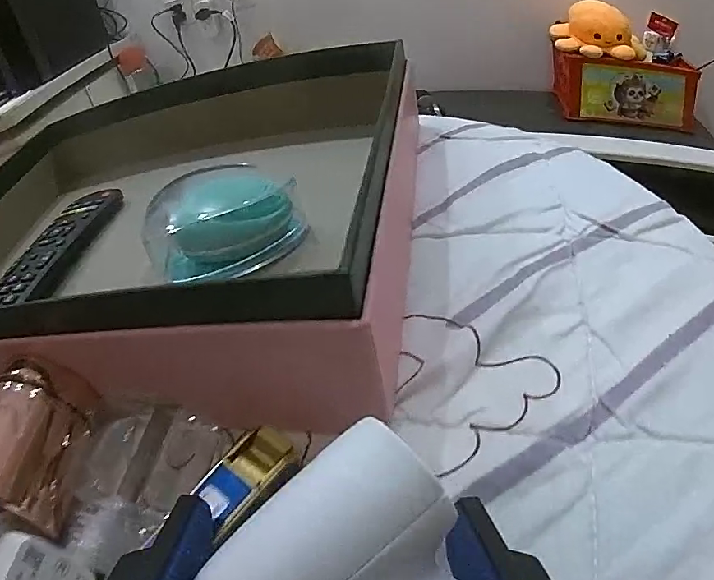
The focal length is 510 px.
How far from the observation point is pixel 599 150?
91.8cm

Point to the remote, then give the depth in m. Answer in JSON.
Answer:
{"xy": [48, 250], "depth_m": 0.249}

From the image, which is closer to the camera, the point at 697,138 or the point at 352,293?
the point at 352,293

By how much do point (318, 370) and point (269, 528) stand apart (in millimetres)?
55

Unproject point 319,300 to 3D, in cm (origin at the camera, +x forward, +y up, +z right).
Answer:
(11.9, -0.2, -0.9)

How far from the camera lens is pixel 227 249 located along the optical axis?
8.09 inches

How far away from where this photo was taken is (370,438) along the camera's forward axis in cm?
8.9

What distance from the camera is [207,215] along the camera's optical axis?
8.10 inches

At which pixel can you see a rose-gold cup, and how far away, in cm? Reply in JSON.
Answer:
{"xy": [27, 446], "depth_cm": 12.9}

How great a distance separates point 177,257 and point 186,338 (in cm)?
9.1

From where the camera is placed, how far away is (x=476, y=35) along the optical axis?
115.4cm

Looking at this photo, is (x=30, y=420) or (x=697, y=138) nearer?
(x=30, y=420)

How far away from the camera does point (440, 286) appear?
0.633 feet

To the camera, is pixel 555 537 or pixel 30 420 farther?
pixel 30 420

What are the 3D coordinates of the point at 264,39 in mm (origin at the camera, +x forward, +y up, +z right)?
(1183, 658, -224)

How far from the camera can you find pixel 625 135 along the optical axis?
0.964m

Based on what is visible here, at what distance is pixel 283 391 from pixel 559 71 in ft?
3.917

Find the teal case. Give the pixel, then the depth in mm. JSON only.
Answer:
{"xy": [228, 225], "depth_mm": 204}

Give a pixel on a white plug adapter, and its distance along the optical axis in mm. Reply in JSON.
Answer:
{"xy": [336, 573], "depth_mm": 76}

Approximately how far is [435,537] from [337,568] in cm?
2.2

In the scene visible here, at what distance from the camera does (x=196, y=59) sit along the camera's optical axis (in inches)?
50.82
